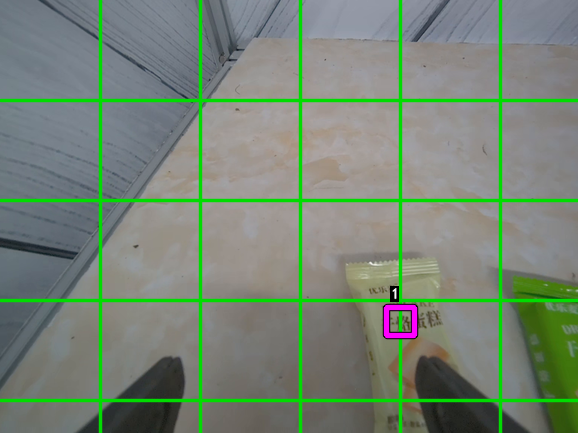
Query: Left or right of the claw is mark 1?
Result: Relative to the gripper, mark 1 is on the right.
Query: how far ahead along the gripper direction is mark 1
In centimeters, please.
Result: Counting only the direction the gripper points, mark 1 is ahead of the jaw tips by 3.4 cm.
